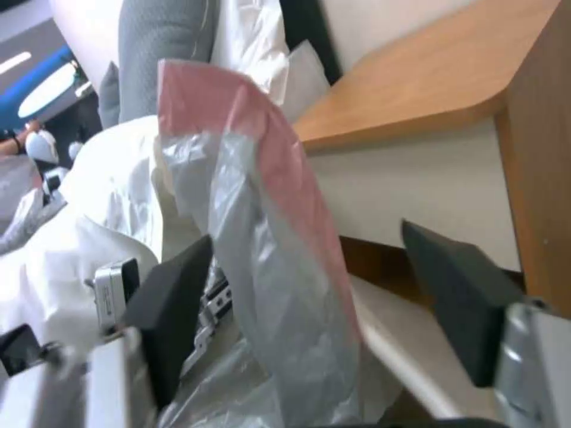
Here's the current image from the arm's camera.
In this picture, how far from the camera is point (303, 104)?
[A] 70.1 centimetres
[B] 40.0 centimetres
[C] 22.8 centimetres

[A]

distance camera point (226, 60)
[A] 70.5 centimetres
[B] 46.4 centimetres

[A]

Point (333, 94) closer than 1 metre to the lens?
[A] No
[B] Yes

[B]

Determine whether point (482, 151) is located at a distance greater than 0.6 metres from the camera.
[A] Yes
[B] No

[B]

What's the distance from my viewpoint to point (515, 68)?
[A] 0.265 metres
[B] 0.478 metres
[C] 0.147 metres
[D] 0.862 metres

[A]

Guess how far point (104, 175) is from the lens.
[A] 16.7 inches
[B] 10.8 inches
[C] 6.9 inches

[A]

